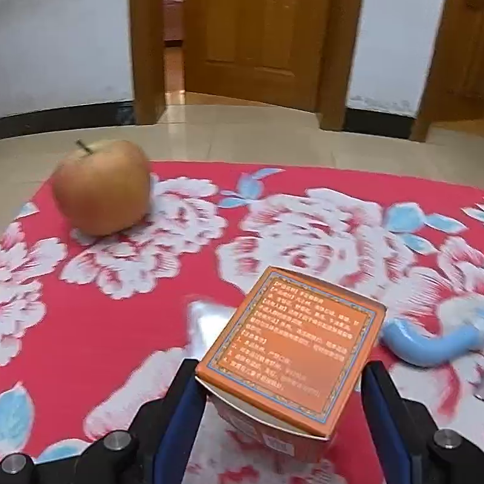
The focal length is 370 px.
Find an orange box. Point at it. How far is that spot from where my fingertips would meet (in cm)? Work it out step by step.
Where the fingertips would meet: pixel (286, 369), depth: about 13.1 cm
Orange box: pixel (280, 374), depth: about 10.4 cm
Ahead = object depth - fingertip depth = 10.4 - 13.1 = -2.7 cm
Right of the fingertips: about -0.2 cm
Down from the fingertips: about -0.6 cm
Straight-line distance = sqrt(ahead^2 + right^2 + down^2) = sqrt((-2.7)^2 + (-0.2)^2 + (-0.6)^2) = 2.8 cm
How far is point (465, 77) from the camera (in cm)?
182.7
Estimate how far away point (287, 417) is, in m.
0.10
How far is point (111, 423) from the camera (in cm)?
15.0
